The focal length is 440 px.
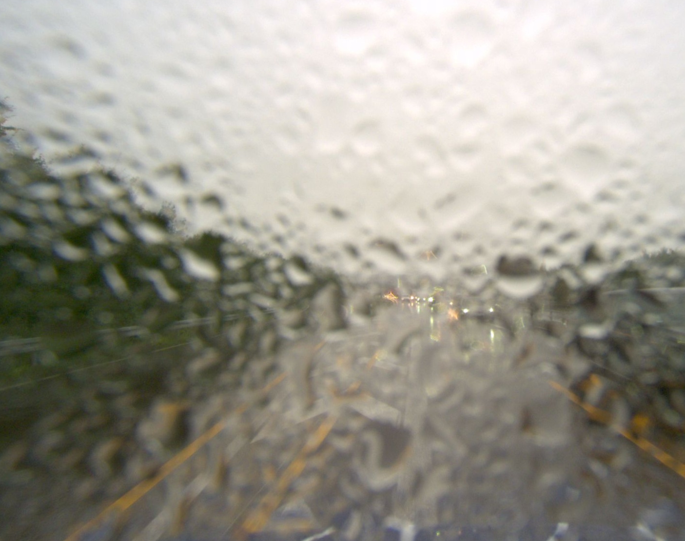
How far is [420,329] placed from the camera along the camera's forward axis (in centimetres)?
2100

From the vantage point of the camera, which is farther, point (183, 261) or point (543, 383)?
point (183, 261)

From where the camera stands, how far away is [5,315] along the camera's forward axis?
15.8m

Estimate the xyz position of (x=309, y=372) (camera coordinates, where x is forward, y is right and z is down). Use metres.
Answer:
(10.22, -0.65, 2.34)

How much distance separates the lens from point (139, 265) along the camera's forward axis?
24.4 m

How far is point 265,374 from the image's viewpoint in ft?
33.4

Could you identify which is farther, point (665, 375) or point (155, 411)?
point (155, 411)

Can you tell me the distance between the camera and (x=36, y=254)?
1832 centimetres

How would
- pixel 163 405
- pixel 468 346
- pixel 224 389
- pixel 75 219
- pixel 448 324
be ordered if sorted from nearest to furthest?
pixel 163 405
pixel 224 389
pixel 468 346
pixel 75 219
pixel 448 324

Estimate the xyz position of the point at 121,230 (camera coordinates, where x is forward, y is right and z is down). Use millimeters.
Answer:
(22391, -9752, -1692)

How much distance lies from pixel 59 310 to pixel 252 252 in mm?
29780

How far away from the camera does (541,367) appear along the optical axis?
8.78 m

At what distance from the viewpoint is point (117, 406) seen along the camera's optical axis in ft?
25.7

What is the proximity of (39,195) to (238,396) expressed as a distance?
15249mm

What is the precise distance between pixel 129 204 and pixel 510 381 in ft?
57.7

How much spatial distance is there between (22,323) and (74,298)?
87.8 inches

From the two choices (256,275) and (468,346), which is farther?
(256,275)

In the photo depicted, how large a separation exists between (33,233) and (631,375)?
754 inches

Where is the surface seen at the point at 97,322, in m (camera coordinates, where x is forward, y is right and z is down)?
(20.00, -9.73, 2.24)

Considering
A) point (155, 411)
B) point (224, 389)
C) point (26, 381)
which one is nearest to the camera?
point (155, 411)

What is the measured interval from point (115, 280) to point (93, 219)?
4194 millimetres

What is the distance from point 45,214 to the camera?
19329mm

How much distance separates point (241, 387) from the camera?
8799mm
